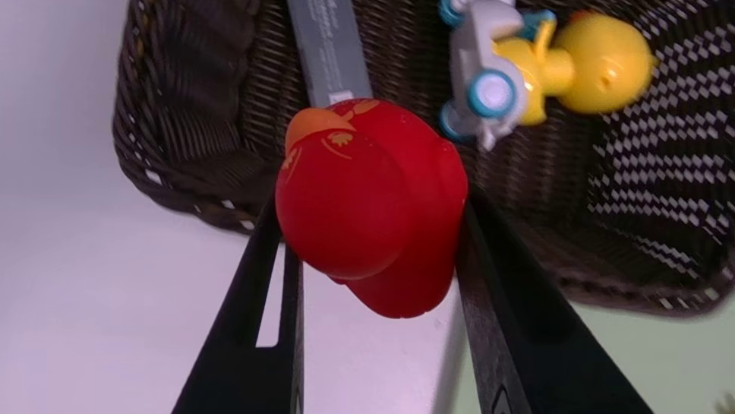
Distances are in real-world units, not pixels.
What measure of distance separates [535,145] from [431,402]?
17.8 cm

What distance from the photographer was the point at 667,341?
34.3cm

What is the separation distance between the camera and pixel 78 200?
285 millimetres

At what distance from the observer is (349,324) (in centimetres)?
30.8

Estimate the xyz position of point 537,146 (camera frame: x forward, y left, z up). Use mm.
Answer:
(327, -110, 40)

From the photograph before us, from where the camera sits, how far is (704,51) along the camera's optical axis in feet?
0.91

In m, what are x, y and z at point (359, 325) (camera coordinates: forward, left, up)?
(0.309, 0.006, -0.074)

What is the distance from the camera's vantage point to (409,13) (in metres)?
0.32

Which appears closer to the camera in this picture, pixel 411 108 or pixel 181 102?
pixel 181 102

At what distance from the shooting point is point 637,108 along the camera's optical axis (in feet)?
1.01

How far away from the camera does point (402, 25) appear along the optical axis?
1.031 ft

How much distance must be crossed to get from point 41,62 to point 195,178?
172mm

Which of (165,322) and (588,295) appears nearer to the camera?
(588,295)

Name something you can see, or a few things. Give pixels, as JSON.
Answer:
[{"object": "red duck", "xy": [372, 206]}]

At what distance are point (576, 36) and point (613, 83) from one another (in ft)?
0.11

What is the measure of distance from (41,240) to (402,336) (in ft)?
0.75

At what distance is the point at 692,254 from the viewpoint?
256mm
